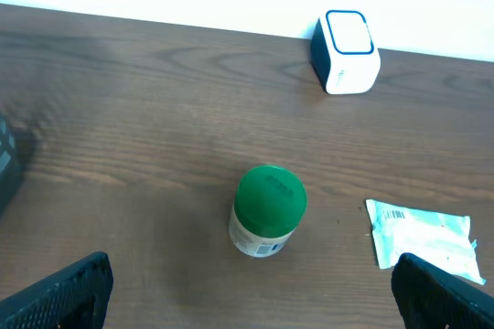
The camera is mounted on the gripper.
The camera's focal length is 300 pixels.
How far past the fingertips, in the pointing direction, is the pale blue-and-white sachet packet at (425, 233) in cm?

About 20.4 cm

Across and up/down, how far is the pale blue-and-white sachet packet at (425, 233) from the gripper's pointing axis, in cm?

Right 20.5 cm, down 15.1 cm

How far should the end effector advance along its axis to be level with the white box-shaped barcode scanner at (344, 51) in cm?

About 41.9 cm

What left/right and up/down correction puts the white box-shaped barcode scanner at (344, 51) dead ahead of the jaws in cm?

Right 14.5 cm, up 2.8 cm

